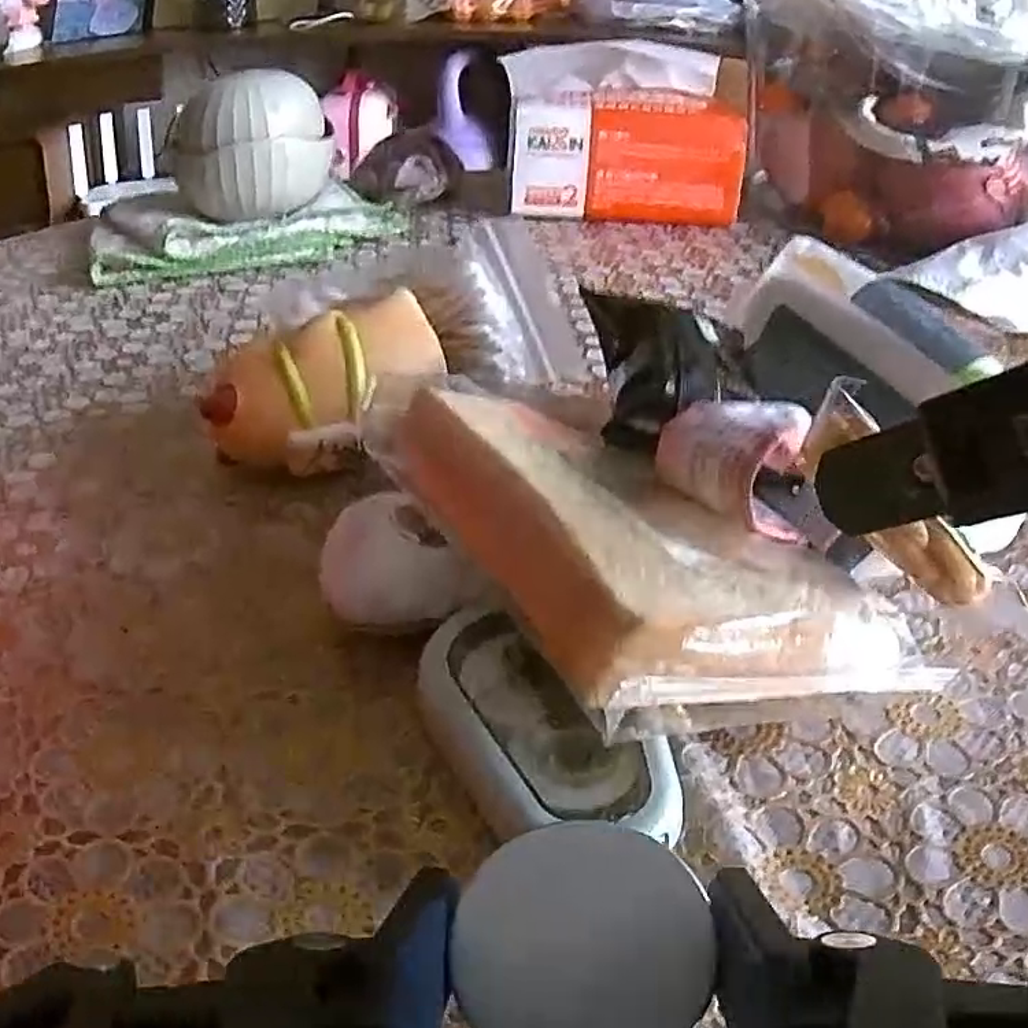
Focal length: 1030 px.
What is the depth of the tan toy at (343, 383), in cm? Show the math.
Physical size ≈ 7.6 cm
Endpoints: (213, 439), (440, 342)
Apparent size = √((440 − 213)² + (439 − 342)²) = 247 px
Distance from the camera = focal length × physical size / apparent size = 1030 × 7.6 / 247 = 31.7 cm
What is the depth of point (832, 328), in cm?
29.4
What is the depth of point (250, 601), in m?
0.27
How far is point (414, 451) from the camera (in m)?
0.25
